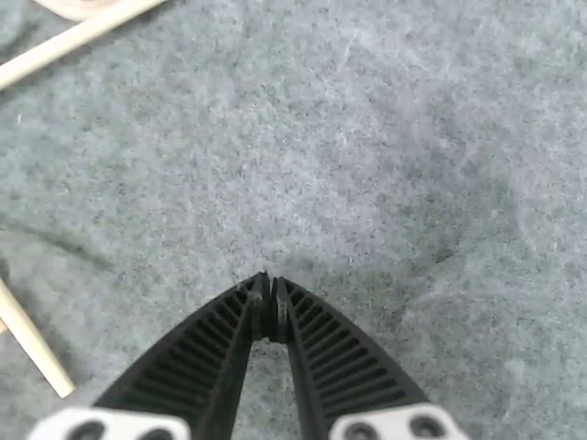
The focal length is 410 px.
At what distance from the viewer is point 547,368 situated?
0.156 metres

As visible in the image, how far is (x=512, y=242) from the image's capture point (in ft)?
0.537

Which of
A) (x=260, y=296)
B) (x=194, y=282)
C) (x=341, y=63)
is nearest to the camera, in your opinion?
(x=260, y=296)

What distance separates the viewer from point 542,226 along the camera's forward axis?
0.167 m

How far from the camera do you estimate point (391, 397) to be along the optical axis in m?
0.083

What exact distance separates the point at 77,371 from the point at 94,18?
123 mm

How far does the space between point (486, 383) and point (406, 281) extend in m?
0.046

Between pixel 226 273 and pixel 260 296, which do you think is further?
pixel 226 273

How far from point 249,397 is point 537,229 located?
128 mm

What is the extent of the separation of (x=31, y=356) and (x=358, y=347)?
101 mm

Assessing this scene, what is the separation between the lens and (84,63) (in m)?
0.151

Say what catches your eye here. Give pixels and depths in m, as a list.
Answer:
- chopstick [81,35]: 0.150 m

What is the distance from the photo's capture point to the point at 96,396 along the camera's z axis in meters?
0.131

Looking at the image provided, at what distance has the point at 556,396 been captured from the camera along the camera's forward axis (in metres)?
0.154

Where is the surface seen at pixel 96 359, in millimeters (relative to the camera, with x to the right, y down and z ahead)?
(-66, 45, 134)

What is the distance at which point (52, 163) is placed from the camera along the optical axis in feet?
0.471

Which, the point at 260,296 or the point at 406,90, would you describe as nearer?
the point at 260,296

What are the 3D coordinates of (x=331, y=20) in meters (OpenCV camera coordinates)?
(0.012, -0.083, 0.171)
